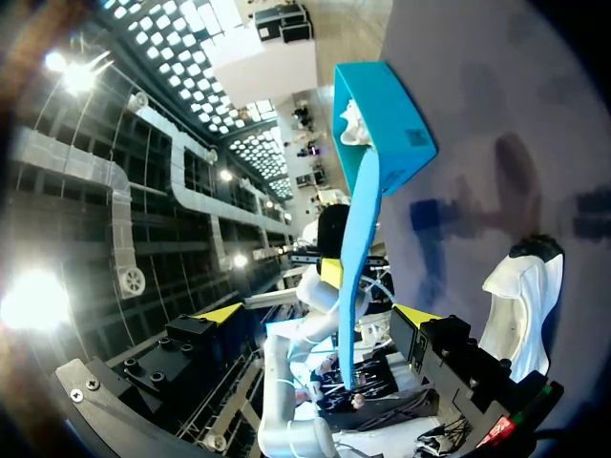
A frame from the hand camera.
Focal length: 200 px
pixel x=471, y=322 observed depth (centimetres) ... 32.3
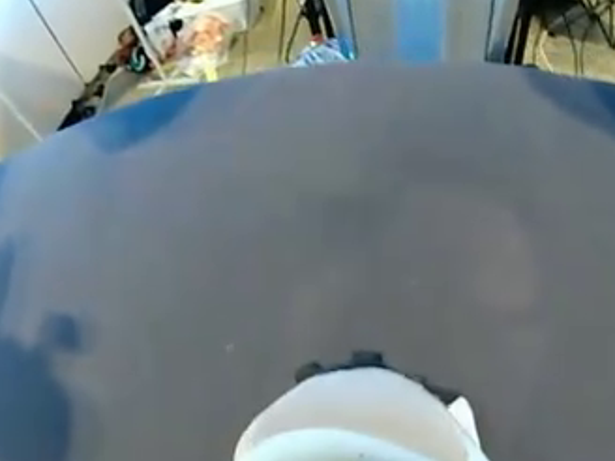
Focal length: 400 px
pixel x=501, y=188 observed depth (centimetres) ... 22.3
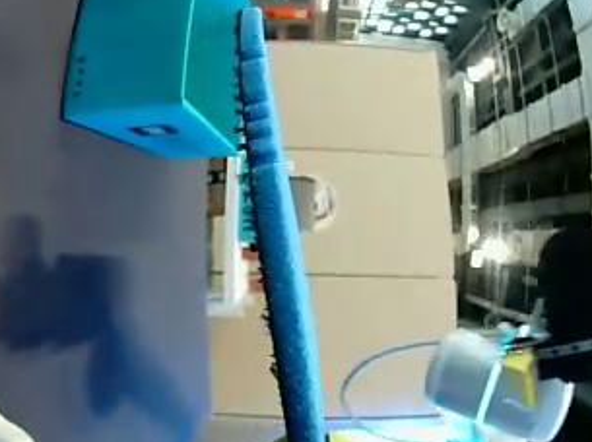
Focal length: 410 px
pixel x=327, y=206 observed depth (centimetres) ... 204.2
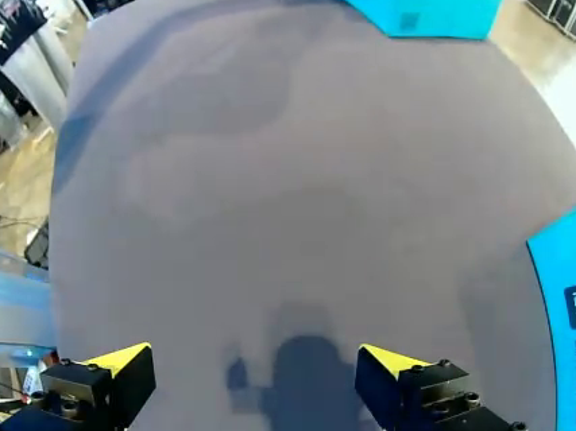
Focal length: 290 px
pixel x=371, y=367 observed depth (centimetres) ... 10.2
